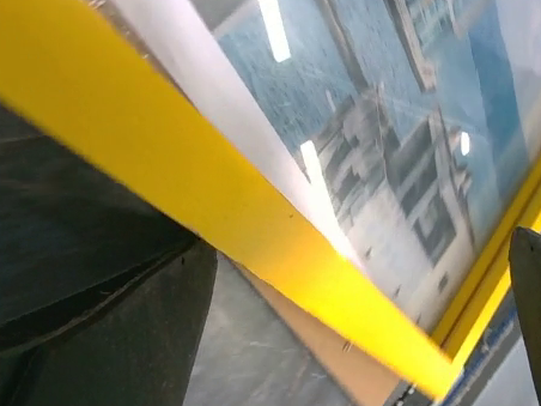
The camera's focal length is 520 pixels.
Query: Camera distance of the matt brown fibre-like board at (x=333, y=351)? Tell me briefly.
Result: Its depth is about 0.230 metres.
Query: Camera distance of the spot at (x=53, y=100)? Tell me briefly.
Result: Its depth is about 0.100 metres.
Query: Camera distance of the spot at (x=409, y=294)? Tell me briefly.
Result: Its depth is about 0.249 metres.
Query: Camera distance of the spot at (x=169, y=376)? Tell me briefly.
Result: Its depth is about 0.124 metres.
Query: Camera distance of the spot at (x=135, y=204)? Tell me briefly.
Result: Its depth is about 0.138 metres.
Query: Camera distance of the spot at (x=20, y=201)? Tell me briefly.
Result: Its depth is about 0.120 metres.
